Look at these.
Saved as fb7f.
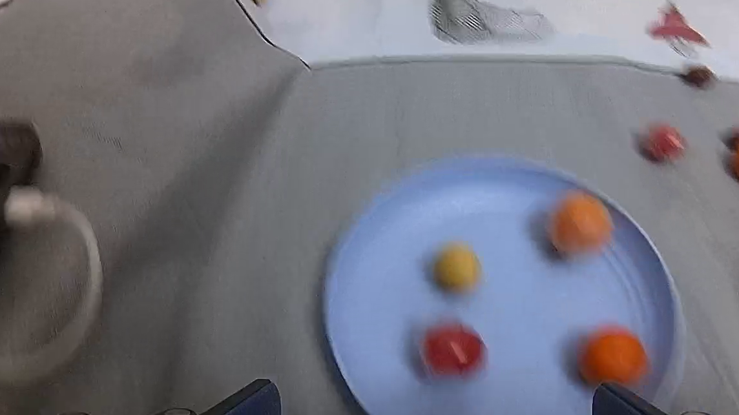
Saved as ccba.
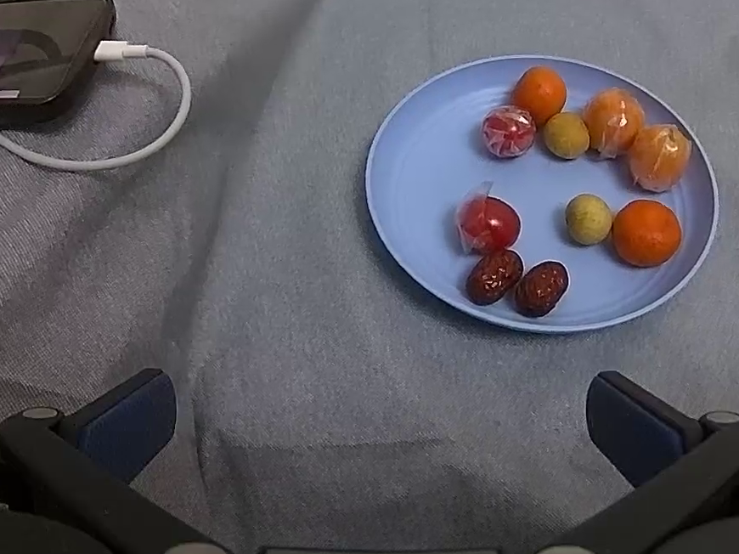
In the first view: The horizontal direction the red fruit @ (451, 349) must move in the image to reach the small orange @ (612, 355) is right.
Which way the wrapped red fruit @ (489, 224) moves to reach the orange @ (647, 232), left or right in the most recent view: right.
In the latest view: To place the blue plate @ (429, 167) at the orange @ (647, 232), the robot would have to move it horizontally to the right in the image.
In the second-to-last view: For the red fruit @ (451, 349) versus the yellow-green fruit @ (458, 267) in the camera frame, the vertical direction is down.
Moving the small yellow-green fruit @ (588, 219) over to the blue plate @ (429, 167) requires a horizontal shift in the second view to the left.
